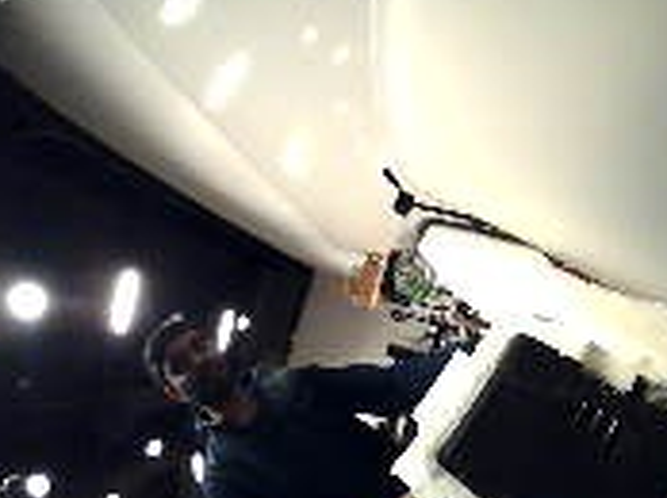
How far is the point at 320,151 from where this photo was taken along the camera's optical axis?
1.300 metres

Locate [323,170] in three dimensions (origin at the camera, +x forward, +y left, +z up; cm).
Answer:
(148.5, 5.6, 39.3)

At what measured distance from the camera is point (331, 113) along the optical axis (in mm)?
986

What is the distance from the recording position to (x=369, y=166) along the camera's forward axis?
1.265m

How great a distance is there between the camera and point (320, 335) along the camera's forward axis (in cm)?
624.9

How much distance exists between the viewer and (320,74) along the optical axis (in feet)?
2.695

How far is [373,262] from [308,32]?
7.289 ft

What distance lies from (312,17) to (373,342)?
18.865 feet

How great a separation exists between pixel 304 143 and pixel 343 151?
0.603ft

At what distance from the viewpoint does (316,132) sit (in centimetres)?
115.7

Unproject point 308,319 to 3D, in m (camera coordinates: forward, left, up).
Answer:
(6.427, 0.577, -1.532)

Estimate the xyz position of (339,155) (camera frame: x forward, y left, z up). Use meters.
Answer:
(1.275, -0.015, 0.408)

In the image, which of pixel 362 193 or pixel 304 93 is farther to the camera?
pixel 362 193

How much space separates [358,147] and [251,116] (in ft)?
1.546

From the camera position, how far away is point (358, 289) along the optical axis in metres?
2.724

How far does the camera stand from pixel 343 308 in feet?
20.165

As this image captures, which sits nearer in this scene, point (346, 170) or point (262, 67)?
point (262, 67)

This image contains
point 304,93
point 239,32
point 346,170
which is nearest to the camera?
point 239,32

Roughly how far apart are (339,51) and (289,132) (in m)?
0.554

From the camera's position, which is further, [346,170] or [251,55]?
[346,170]

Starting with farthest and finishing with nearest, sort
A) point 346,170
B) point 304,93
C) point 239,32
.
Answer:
point 346,170, point 304,93, point 239,32

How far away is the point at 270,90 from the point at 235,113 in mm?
295

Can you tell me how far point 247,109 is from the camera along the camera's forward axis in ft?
3.768
